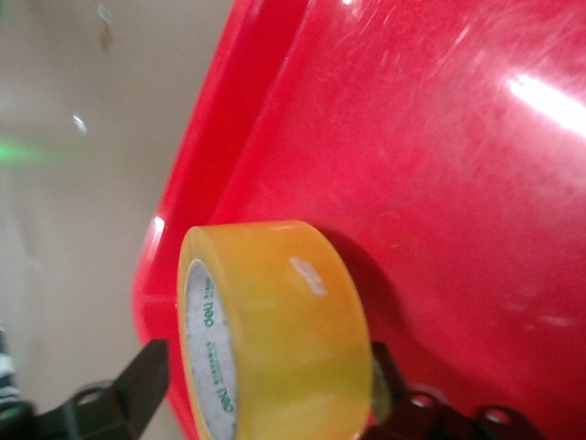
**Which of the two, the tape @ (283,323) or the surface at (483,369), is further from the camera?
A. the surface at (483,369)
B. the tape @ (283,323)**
A

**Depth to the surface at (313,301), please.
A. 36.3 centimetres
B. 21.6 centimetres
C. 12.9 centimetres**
C

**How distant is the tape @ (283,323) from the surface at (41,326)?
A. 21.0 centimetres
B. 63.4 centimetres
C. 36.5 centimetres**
B

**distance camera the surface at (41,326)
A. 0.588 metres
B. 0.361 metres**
A

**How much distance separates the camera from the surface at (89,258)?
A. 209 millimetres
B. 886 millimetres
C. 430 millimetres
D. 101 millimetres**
C

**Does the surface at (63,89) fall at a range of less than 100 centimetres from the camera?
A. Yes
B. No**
A

